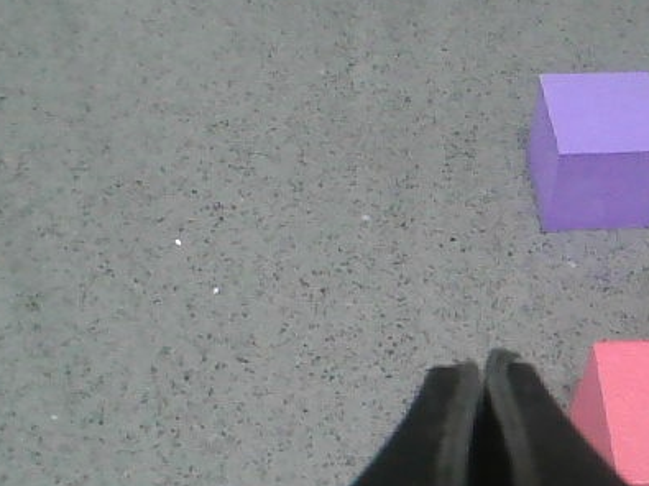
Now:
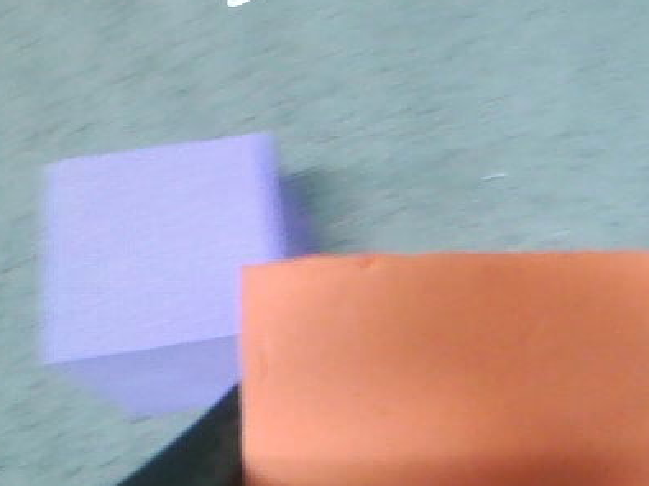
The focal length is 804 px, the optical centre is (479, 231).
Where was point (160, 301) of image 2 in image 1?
[617, 133]
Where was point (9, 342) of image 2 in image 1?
[466, 191]
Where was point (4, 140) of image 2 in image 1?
[437, 96]
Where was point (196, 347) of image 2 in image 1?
[635, 157]
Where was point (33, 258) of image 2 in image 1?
[470, 153]
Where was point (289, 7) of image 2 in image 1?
[593, 45]
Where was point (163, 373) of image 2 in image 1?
[600, 182]
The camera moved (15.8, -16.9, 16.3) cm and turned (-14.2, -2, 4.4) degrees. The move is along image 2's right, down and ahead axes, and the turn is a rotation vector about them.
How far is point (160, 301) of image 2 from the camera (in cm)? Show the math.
Same point in image 1: (617, 133)
Lens distortion: small
Corrected for the turn = (617, 133) rotated by (14.2, 2, -4.4) degrees = (640, -94)
Shift in x = 640 - 160 = 480 px
Pixels from centre = 640 - 479 = 161 px
Depth = (focal length · move right - pixels from centre · move ahead) / shift = (804 · 15.8 - 161 · 16.3) / 480 = (12703.2 - 2624.3) / 480 = 10078.9 / 480 = 21.0 cm
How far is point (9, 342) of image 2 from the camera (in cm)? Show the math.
Same point in image 1: (466, 191)
Lens distortion: small
Corrected for the turn = (466, 191) rotated by (14.2, 2, -4.4) degrees = (483, -15)
Shift in x = 483 - 9 = 474 px
Pixels from centre = 483 - 479 = 4 px
Depth = (focal length · move right - pixels from centre · move ahead) / shift = (804 · 15.8 - 4 · 16.3) / 474 = (12703.2 - 65.2) / 474 = 12638 / 474 = 26.7 cm
